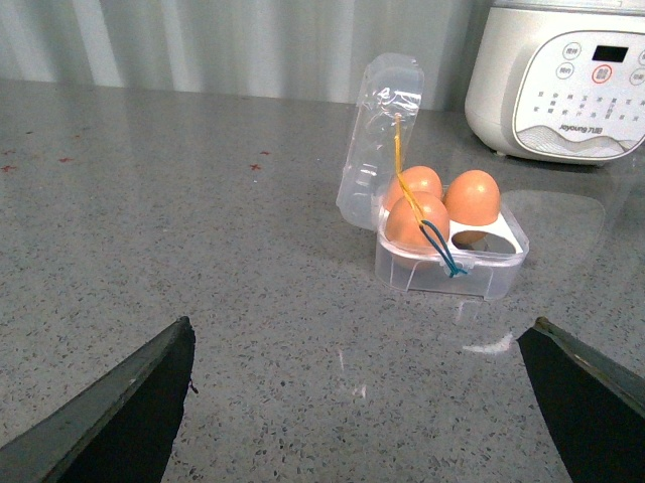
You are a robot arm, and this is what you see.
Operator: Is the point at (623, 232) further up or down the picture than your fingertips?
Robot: up
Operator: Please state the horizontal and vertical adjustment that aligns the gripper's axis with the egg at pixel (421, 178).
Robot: right: 2.5 inches, down: 1.2 inches
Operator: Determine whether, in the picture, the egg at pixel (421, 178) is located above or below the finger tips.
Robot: above
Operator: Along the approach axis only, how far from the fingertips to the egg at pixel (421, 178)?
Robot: 7.6 inches
